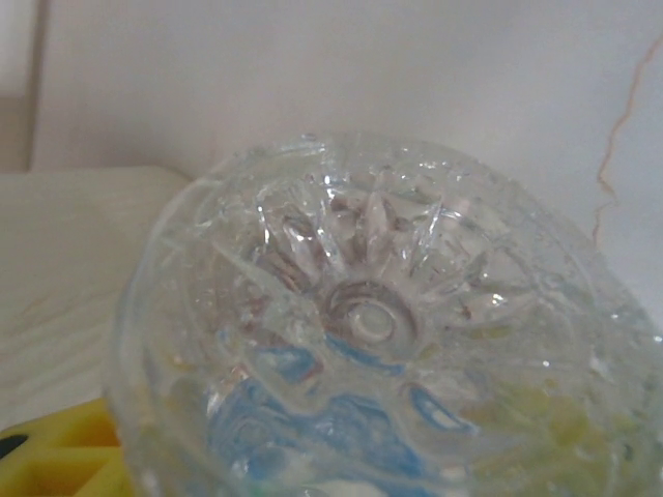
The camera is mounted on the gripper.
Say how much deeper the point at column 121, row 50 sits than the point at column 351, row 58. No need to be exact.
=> 105 mm
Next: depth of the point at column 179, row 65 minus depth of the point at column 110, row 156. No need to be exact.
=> -79 mm
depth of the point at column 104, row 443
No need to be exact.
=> 72 mm
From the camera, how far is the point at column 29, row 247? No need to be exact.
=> 204 mm
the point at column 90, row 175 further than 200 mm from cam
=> yep
